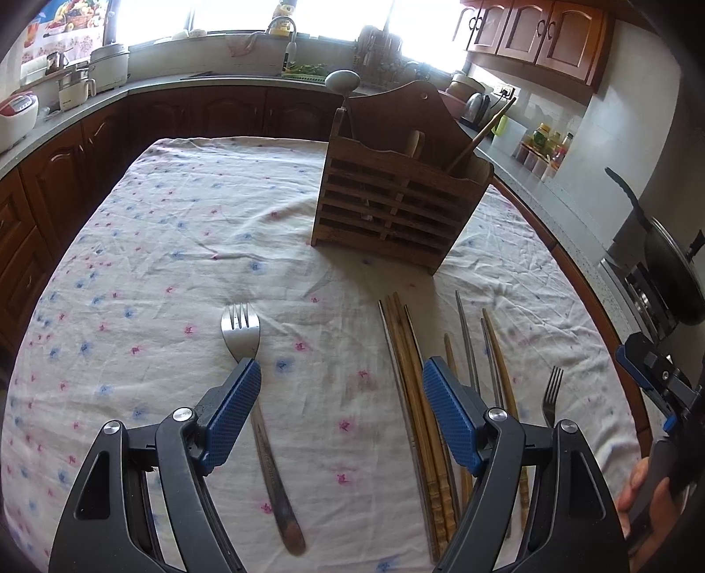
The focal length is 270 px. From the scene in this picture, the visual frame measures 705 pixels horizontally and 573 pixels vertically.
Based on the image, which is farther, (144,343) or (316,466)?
(144,343)

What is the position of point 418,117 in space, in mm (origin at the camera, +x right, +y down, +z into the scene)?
(79, -172, 226)

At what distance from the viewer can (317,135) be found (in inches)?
43.74

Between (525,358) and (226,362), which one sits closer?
(226,362)

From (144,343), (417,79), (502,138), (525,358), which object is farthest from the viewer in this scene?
(417,79)

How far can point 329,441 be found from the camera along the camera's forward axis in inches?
6.20

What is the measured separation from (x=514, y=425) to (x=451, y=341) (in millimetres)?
181

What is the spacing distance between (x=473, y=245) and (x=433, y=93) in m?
0.226

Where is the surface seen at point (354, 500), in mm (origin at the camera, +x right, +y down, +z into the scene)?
(10, 133, 133)

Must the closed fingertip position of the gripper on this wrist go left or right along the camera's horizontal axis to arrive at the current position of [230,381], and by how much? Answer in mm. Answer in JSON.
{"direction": "left", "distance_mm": 41}

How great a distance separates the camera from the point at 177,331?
181 mm

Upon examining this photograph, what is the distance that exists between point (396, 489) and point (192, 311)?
0.657ft

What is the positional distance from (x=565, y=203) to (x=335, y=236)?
908 mm

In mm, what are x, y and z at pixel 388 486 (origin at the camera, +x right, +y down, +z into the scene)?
(33, 129, 142)

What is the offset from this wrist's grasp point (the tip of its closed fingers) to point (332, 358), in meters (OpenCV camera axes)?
(-0.004, 0.017, 0.069)

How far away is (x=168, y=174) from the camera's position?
0.320 m

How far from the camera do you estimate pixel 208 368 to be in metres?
0.170

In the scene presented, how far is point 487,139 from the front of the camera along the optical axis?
1.025 meters

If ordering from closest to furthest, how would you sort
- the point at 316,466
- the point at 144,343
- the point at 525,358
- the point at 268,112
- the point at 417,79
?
1. the point at 316,466
2. the point at 144,343
3. the point at 525,358
4. the point at 268,112
5. the point at 417,79

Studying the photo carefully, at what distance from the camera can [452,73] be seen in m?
1.292

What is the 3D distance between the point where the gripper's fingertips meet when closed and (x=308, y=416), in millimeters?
64

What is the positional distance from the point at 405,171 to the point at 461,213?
0.070m

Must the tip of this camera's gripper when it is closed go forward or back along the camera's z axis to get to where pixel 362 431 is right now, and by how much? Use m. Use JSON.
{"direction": "forward", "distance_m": 0.036}

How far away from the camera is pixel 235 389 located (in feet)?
0.292

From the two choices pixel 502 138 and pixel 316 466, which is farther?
pixel 502 138

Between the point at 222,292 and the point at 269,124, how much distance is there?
113.4 cm

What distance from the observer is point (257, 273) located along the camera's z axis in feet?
0.777
